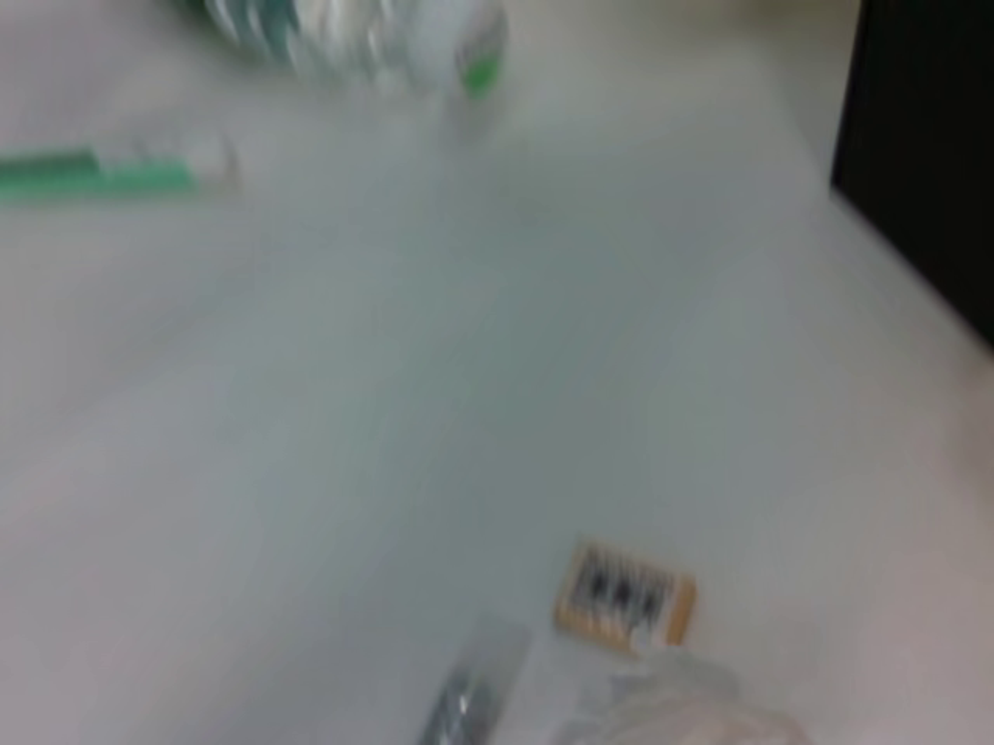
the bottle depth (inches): 12.1
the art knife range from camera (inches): 13.0
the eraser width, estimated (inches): 1.3
